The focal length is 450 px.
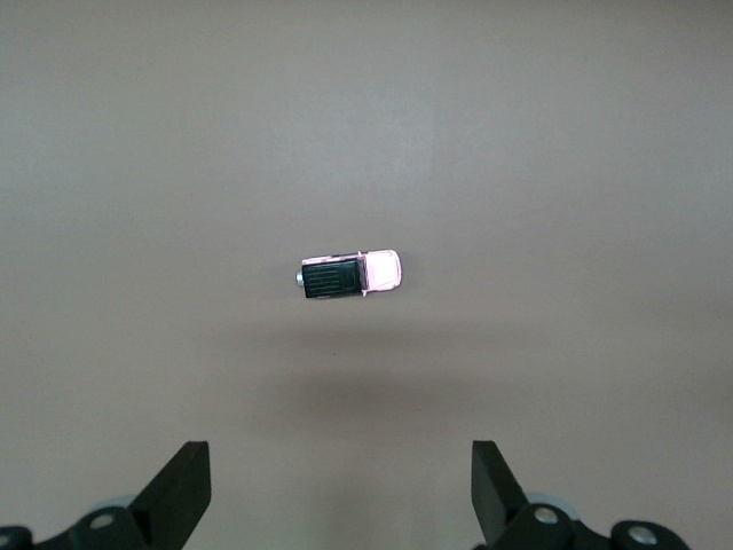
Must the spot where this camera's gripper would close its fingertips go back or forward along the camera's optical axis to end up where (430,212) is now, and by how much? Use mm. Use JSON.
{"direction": "forward", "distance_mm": 417}

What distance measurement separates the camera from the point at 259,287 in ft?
1.980

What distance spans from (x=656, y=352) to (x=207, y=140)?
0.663 metres

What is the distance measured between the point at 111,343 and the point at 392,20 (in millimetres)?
575

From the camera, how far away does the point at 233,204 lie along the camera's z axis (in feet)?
1.934

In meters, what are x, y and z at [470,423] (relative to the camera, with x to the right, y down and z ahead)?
(0.140, 0.200, 0.618)

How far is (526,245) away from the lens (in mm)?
582

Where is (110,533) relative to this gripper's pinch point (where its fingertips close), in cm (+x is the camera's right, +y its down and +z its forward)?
(-4.8, -0.5, -6.5)

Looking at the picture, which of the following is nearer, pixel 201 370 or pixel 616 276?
pixel 616 276

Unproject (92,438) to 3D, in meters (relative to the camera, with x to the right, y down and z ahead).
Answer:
(-0.406, 0.231, 0.643)

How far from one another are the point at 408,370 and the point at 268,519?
1.010 ft

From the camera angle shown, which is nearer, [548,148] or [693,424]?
[548,148]

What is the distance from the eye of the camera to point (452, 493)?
633 mm

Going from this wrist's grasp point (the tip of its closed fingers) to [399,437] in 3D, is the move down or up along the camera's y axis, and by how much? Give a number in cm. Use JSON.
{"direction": "down", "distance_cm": 15.9}

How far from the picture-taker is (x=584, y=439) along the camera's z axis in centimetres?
61.5

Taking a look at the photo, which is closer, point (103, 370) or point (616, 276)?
point (616, 276)

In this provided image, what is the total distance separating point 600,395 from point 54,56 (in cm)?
85.4

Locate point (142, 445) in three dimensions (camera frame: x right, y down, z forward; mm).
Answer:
(-331, 241, 641)

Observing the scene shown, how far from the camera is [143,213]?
59.5cm

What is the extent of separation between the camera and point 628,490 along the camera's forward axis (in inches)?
24.51

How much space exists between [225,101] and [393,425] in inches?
19.33

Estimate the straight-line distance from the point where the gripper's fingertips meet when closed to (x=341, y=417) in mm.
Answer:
479

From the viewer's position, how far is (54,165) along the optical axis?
0.591 metres

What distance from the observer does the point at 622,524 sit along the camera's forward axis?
4.06 inches

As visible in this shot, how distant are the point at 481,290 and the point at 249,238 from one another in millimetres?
318
